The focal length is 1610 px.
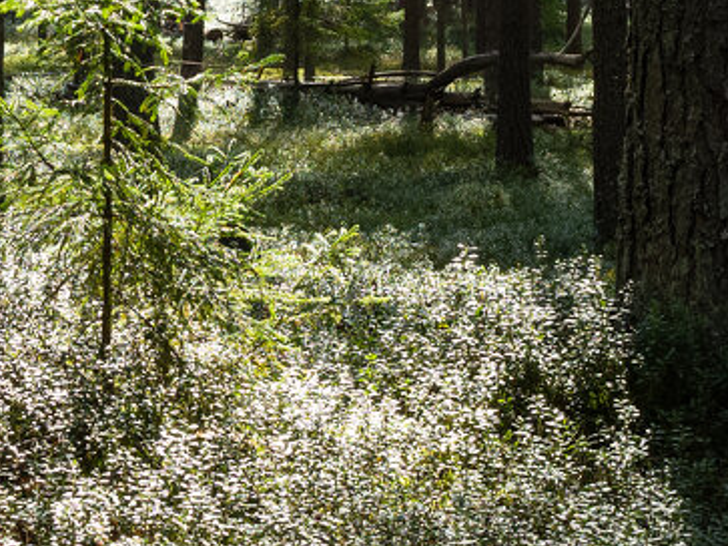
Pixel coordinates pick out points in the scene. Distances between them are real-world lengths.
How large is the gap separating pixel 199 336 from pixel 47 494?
192cm

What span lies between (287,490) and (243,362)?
6.21ft

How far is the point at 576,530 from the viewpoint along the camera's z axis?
5643 millimetres

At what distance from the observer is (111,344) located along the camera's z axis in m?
7.72

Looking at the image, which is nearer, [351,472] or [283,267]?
[351,472]

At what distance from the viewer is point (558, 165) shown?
1666 centimetres

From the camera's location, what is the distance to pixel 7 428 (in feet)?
22.2

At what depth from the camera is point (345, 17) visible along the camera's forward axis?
24280mm

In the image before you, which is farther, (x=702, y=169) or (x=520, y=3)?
(x=520, y=3)

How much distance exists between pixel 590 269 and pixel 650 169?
133cm

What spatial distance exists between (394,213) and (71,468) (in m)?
7.60

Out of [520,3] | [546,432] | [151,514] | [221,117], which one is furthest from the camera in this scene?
[221,117]

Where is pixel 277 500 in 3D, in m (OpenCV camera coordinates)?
(-0.31, 0.80, 5.76)

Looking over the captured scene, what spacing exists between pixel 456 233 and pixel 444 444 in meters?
5.71

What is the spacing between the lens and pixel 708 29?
7.79 meters

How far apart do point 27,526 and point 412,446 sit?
157cm

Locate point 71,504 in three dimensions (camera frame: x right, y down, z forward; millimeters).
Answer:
(-1042, 832, 5735)

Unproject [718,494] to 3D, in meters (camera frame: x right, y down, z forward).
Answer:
(1.32, 0.83, 6.60)

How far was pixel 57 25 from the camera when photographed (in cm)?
748

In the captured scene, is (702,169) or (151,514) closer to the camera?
(151,514)

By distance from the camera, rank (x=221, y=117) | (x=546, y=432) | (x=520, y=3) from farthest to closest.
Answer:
(x=221, y=117) → (x=520, y=3) → (x=546, y=432)

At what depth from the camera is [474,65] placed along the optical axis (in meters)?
19.6

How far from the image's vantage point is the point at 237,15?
39.8 m
